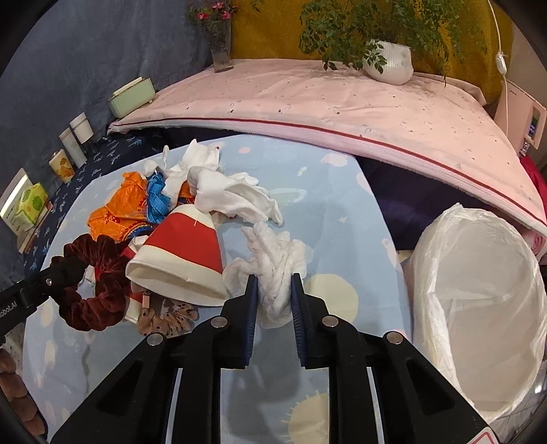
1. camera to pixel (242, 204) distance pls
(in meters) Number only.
0.199
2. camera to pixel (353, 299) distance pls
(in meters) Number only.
0.164
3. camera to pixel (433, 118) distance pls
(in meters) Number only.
0.298
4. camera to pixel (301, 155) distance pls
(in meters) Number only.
0.296
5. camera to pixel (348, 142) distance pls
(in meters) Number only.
0.275
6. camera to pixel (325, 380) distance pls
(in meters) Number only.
0.127
